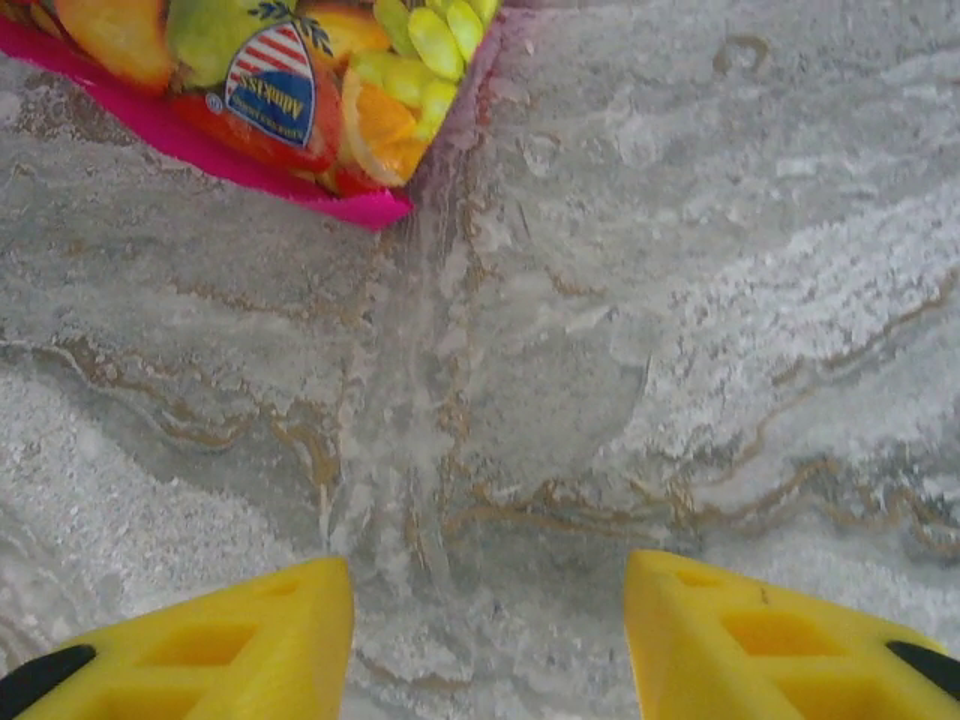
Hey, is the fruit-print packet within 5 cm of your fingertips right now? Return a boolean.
False
